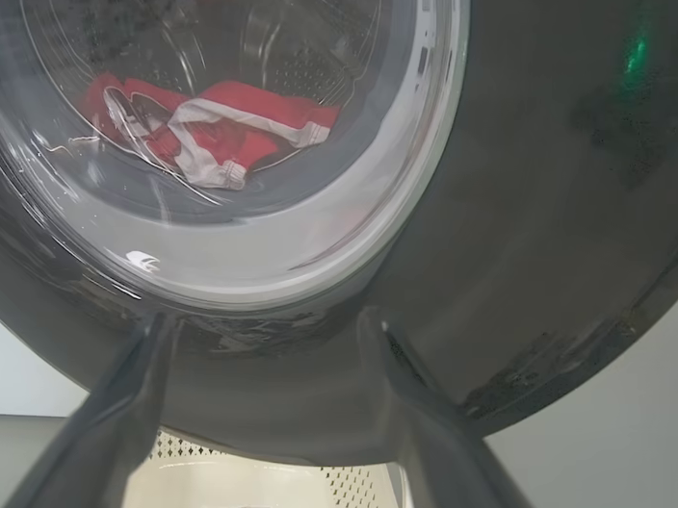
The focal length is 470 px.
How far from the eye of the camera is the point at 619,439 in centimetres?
75.6

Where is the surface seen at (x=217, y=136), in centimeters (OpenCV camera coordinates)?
(-11.8, -11.5, 44.7)

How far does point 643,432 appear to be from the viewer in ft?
2.55

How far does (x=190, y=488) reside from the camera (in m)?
0.53

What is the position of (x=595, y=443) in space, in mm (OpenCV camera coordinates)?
(366, 273, 738)

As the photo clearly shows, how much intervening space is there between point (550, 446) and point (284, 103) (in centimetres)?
60.3

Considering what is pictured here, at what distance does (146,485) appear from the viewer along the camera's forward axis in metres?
0.52

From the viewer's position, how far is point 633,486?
69.1cm

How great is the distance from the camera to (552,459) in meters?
0.69

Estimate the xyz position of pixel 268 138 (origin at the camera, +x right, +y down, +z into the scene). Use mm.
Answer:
(-68, -111, 446)

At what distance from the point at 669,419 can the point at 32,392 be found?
92.8 cm

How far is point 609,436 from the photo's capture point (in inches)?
29.79

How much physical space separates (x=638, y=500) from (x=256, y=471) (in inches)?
19.93

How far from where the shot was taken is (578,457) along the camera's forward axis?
70.9cm

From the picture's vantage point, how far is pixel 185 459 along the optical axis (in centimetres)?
54.8
